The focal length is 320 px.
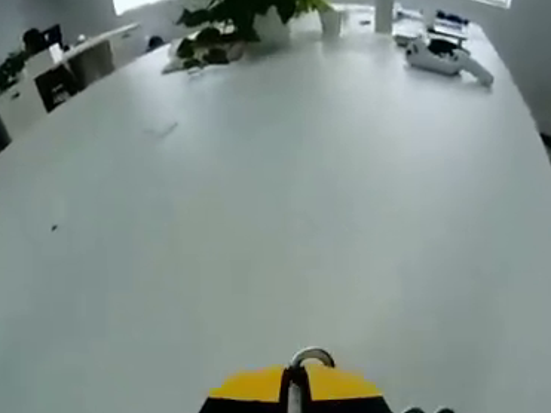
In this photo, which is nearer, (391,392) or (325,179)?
(391,392)

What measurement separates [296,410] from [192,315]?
4.35 inches

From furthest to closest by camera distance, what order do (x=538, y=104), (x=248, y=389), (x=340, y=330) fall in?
1. (x=538, y=104)
2. (x=340, y=330)
3. (x=248, y=389)

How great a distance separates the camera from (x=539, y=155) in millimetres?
344

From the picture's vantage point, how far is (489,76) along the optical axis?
51.9 cm

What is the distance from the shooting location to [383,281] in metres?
0.238

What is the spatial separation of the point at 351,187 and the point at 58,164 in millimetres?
499

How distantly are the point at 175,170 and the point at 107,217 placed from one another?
0.106 m

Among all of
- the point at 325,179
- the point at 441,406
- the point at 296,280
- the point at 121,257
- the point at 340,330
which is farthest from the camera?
the point at 325,179

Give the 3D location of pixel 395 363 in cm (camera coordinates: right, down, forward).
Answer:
(8.3, 10.8, 18.7)

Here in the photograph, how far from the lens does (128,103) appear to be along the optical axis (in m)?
0.617

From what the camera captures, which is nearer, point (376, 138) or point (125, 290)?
point (125, 290)

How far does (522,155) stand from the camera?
34.6 cm

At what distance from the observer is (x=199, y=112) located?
0.510 m

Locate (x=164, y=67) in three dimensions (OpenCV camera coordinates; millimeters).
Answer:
(-317, -396, 791)

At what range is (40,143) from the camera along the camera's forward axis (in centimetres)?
56.9

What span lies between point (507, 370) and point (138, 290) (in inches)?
12.35

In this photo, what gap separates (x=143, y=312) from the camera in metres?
0.240

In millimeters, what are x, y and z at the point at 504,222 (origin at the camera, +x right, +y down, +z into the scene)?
(238, 13, 265)

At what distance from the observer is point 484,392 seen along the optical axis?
15.5 centimetres

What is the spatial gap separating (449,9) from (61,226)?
2.280m

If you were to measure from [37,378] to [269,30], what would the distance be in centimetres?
79.8

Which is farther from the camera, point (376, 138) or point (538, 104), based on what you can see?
point (538, 104)
